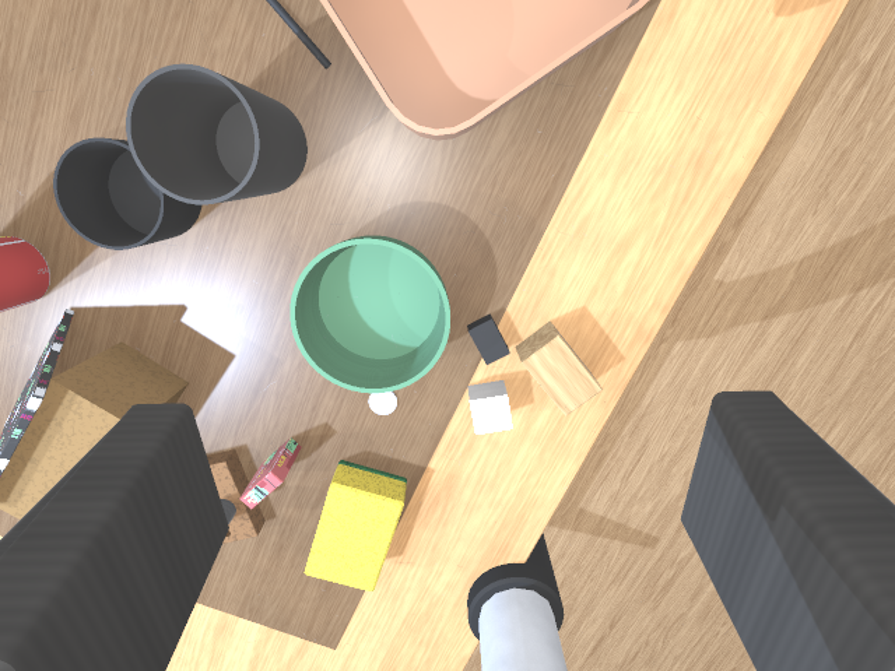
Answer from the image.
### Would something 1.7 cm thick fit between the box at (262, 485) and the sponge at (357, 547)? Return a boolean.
True

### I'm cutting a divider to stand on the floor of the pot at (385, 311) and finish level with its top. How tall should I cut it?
5.0 cm.

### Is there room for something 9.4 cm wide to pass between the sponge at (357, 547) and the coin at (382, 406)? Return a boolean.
False

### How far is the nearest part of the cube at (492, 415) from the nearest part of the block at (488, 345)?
2.2 cm.

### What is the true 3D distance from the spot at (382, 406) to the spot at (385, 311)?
8.4 cm.

